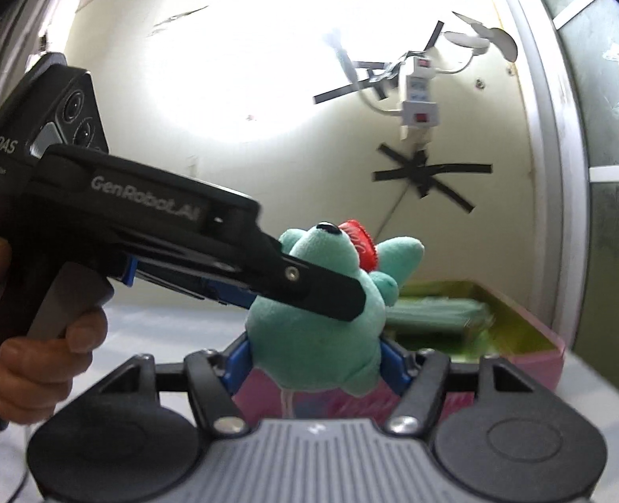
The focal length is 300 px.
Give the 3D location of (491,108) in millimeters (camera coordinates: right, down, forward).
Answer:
(344, -281, 441)

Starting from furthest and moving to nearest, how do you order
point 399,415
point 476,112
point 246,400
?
point 476,112 → point 246,400 → point 399,415

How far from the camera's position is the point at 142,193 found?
0.253 ft

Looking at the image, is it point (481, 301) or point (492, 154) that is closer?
point (481, 301)

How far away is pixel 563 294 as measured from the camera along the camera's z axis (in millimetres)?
384

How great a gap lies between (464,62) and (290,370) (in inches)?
24.21

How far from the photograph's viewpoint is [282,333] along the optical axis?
0.112 meters

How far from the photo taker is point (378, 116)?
0.490 m

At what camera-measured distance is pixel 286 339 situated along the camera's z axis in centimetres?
11.2

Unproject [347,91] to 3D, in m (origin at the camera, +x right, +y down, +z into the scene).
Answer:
(0.068, -0.300, 0.491)

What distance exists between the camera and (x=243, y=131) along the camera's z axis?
54.2 centimetres

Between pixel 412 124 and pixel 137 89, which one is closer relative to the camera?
pixel 412 124

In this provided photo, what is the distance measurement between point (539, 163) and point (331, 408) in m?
0.544

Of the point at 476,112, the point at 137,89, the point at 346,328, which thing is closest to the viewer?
the point at 346,328

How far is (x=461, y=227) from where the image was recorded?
0.490 meters

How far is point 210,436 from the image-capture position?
2.08 inches

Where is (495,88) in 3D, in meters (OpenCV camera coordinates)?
(0.358, -0.328, 0.430)

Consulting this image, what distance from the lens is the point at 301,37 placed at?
0.489 m

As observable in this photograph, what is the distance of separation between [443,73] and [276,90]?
32.4cm

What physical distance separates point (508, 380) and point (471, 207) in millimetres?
490

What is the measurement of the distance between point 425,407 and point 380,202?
48.1cm

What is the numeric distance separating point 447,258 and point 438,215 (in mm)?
79

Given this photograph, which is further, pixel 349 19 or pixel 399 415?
pixel 349 19
